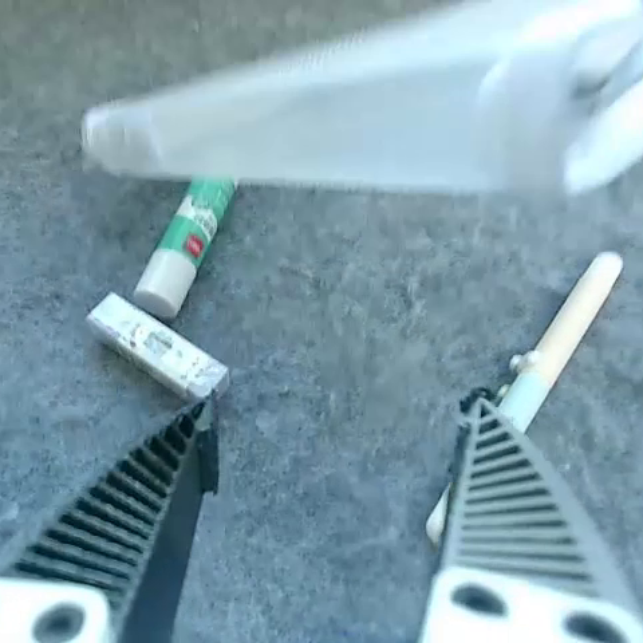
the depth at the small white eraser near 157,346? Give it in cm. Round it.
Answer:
Somewhere near 24 cm.
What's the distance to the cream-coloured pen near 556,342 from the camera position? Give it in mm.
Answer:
239 mm from the camera.
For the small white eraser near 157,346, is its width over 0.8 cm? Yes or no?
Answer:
Yes
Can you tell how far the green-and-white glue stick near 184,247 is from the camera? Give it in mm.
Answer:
Maybe 258 mm.
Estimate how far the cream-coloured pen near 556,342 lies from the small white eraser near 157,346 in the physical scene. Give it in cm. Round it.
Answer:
roughly 16 cm
